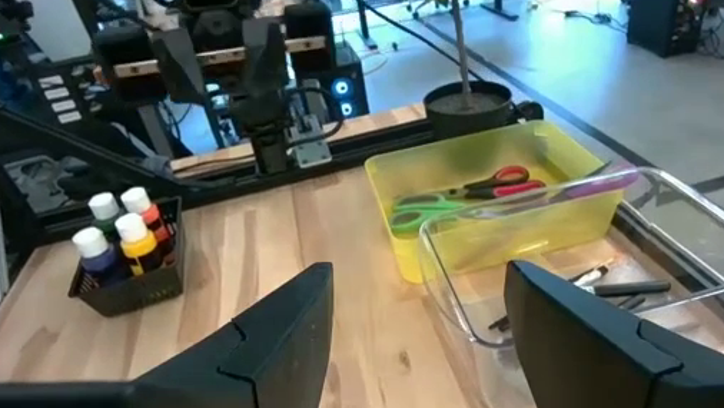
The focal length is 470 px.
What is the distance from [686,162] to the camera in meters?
2.06

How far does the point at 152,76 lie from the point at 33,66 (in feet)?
4.91

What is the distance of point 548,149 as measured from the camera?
607 mm

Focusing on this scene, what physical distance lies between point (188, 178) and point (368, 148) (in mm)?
282

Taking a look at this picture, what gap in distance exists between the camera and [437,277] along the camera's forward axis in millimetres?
369

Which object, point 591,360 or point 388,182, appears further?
point 388,182

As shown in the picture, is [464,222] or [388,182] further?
[388,182]

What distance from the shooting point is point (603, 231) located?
1.630 ft

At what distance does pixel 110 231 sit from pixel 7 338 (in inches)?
6.27

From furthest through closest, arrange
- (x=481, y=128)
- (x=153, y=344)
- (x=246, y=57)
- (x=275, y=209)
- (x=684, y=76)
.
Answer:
(x=684, y=76), (x=275, y=209), (x=481, y=128), (x=153, y=344), (x=246, y=57)

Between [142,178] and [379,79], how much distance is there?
2924 mm

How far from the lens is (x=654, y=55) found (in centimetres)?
314.2

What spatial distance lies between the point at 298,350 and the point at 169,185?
2.123 ft

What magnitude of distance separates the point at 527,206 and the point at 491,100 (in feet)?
0.76

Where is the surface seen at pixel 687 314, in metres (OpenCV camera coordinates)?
(0.277, 0.094, 0.378)

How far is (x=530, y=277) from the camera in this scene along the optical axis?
0.10 metres

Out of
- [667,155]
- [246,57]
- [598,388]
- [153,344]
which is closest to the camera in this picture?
[598,388]

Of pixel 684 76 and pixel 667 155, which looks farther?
pixel 684 76

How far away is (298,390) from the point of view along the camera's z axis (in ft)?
0.26

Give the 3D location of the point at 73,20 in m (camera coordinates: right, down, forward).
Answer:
(-1.022, -0.650, 1.698)

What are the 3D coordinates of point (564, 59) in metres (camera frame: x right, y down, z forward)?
(1.480, -1.056, 3.321)

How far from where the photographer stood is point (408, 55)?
12.385 feet

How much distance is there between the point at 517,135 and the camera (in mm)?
620
